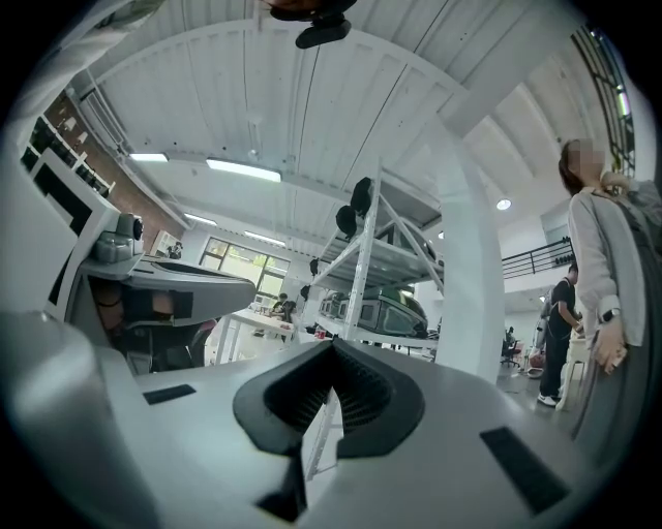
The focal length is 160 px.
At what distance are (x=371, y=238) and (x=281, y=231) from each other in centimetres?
357.9

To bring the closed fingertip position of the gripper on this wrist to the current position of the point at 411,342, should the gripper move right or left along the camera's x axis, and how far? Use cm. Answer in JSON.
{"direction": "right", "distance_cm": 37.6}

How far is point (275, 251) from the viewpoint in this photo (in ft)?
16.648

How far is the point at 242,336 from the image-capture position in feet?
9.933

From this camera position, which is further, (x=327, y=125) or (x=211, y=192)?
(x=211, y=192)

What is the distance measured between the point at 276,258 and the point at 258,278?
0.894 metres

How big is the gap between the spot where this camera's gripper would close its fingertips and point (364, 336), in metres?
0.552

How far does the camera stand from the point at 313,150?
1754 mm

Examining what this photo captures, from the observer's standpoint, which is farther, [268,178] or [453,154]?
[268,178]

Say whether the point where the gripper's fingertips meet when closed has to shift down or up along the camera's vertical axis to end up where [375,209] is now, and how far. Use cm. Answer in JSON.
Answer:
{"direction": "up", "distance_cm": 31.1}

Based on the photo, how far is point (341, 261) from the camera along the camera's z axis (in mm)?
1006

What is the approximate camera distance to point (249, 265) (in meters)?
4.807

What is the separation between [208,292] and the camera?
0.320 ft

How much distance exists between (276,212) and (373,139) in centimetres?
255.6

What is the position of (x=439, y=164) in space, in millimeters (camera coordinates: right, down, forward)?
(771, -712, 884)

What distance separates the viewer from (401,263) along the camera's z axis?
0.892 meters

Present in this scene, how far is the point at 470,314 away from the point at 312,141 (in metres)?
2.204

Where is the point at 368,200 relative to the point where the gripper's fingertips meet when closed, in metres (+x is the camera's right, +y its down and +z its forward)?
(0.186, -0.358, 0.617)

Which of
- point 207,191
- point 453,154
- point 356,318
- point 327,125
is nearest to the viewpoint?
point 356,318

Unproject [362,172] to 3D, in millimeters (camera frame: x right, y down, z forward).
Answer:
(417, -1260, 1951)

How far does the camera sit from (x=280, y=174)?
180.9cm

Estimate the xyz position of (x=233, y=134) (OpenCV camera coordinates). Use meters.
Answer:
(-1.384, -1.798, 1.587)

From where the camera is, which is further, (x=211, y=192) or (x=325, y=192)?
(x=211, y=192)

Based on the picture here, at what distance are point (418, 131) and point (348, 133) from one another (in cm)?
77.3

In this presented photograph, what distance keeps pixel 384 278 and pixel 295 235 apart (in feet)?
10.256

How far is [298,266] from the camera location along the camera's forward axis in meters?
5.151

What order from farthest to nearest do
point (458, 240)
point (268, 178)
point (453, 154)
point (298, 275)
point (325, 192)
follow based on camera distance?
1. point (298, 275)
2. point (325, 192)
3. point (268, 178)
4. point (453, 154)
5. point (458, 240)
